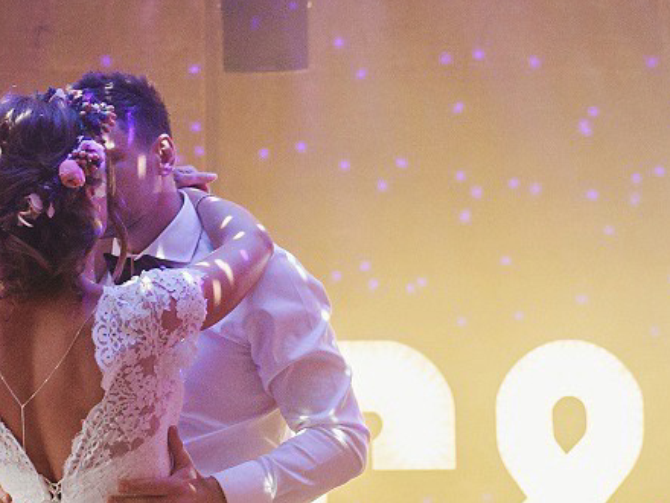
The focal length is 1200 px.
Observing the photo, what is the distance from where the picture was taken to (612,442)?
4317 millimetres

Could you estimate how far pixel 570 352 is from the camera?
438 centimetres

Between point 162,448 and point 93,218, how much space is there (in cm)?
33

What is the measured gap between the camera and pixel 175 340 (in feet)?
5.58

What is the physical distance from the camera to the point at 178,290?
1711 millimetres

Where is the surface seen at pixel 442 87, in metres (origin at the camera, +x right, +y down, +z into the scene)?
(0.44, -0.67, 4.94)

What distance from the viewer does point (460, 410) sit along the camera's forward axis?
484 cm

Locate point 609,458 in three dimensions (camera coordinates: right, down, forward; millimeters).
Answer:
(1009, 758, 4324)

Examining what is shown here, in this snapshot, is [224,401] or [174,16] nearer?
[224,401]

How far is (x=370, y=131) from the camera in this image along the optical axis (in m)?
4.95

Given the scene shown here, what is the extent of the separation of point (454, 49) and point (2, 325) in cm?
351

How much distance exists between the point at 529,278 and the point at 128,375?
3.38 m

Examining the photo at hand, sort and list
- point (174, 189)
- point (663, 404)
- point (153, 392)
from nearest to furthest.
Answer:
point (153, 392)
point (174, 189)
point (663, 404)

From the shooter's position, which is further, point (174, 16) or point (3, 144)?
point (174, 16)

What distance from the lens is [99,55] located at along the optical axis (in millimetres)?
5009

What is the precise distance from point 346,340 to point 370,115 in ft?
3.06

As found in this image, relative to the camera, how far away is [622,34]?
16.1 ft

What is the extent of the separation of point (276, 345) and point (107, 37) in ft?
11.2

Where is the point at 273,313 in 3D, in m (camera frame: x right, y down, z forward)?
(-0.09, 0.10, 1.87)

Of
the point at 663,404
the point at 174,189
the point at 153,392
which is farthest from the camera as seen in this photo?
the point at 663,404

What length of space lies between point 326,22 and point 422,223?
0.92m

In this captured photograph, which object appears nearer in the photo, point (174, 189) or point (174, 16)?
point (174, 189)

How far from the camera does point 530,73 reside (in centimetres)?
493
